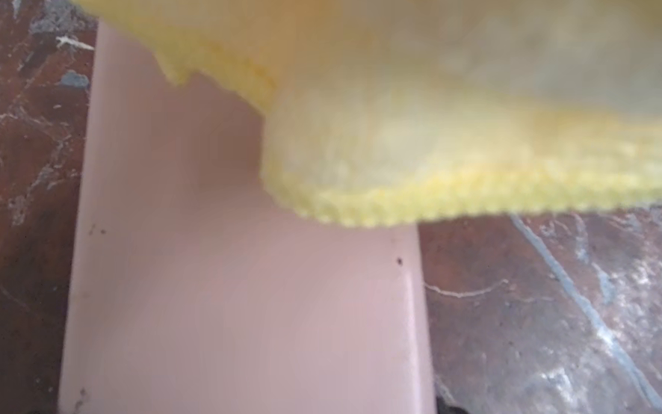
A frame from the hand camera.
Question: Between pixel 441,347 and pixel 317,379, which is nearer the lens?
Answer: Pixel 317,379.

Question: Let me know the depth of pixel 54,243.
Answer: 4.9 inches.

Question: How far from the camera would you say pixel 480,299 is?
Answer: 5.0 inches.

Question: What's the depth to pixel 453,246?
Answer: 5.1 inches.

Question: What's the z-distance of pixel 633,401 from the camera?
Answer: 4.9 inches.

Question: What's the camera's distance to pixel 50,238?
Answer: 4.9 inches.

